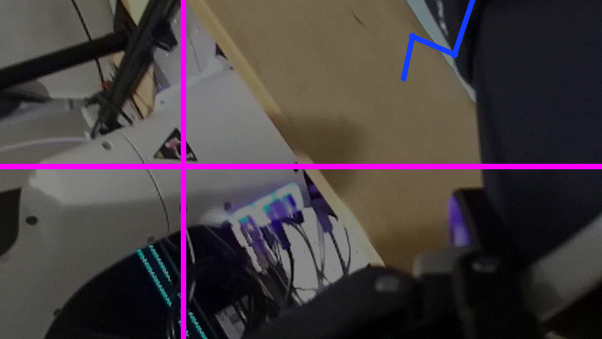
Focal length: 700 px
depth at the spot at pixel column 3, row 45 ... 2.302 meters
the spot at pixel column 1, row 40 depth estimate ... 2.301 meters
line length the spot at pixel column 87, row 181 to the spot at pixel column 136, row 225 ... 0.056 meters
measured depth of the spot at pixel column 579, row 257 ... 0.129 meters
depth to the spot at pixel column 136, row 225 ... 0.635 meters
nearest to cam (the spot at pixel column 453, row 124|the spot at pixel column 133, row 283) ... the spot at pixel column 453, row 124
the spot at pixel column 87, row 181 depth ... 0.618 meters
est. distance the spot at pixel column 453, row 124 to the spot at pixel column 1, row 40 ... 2.127 meters
